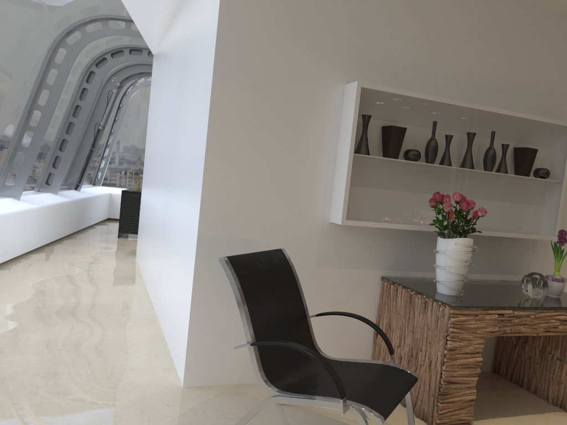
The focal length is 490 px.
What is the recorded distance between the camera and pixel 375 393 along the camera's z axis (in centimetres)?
223

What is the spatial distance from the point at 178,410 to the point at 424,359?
1493 millimetres

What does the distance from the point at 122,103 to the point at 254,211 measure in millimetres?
8792

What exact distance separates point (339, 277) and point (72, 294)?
9.62ft

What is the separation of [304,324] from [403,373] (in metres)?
0.60

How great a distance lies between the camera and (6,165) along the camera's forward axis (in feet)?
21.1

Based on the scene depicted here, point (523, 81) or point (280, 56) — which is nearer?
point (280, 56)

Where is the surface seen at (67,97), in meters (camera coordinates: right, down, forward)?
(-3.37, -1.81, 7.68)

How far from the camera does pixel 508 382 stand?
149 inches

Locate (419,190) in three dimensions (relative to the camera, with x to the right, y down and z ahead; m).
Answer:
(0.93, -0.15, 3.36)

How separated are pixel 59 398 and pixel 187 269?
1.03 m

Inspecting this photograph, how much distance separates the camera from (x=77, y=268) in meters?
6.07

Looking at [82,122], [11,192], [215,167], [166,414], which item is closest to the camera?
[166,414]

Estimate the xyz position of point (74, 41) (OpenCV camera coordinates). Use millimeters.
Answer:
(-2917, -2384, 6853)

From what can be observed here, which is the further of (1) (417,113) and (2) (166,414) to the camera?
(1) (417,113)

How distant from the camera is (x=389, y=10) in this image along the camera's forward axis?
3331 mm

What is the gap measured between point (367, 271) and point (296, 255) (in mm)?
565

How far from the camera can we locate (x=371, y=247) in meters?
3.47

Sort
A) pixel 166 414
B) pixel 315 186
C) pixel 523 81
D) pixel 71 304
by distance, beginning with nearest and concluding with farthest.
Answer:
pixel 166 414
pixel 315 186
pixel 523 81
pixel 71 304

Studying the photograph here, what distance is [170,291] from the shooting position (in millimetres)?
3862

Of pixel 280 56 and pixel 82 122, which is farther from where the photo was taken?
pixel 82 122

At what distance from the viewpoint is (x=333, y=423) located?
9.32 feet

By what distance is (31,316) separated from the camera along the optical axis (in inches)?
162
